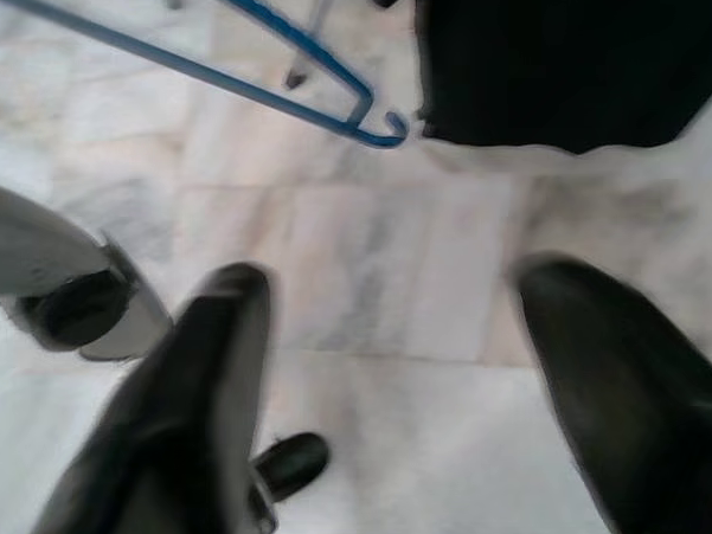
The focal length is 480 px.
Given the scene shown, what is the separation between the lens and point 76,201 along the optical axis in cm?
90.9

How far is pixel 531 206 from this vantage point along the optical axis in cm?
81.9

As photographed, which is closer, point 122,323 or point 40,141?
point 122,323

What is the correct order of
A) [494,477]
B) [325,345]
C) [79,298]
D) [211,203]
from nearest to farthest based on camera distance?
[79,298]
[494,477]
[325,345]
[211,203]

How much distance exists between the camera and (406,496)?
0.671 m

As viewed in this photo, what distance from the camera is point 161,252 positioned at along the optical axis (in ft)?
2.799

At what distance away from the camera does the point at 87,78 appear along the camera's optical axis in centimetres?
100.4

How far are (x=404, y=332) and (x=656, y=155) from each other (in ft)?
1.819

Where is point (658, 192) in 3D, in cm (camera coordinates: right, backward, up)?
(52.1, -83.2, 12.9)

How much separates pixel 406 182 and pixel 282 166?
0.227 metres

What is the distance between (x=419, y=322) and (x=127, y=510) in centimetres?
68.7

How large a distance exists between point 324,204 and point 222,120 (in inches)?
10.88

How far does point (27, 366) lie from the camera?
0.820 meters

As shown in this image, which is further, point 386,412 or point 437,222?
point 437,222

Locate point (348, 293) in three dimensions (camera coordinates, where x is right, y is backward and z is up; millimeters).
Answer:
(-12, -781, -42)

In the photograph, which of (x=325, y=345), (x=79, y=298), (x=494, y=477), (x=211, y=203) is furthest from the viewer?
(x=211, y=203)

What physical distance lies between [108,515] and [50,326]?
0.343m

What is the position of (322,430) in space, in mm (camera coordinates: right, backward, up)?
(-49, -713, -241)

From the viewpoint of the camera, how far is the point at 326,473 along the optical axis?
69.3cm

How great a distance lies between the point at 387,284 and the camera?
30.62 inches

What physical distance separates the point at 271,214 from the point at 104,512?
2.597 ft

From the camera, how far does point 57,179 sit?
930mm

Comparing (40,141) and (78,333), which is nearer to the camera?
(78,333)
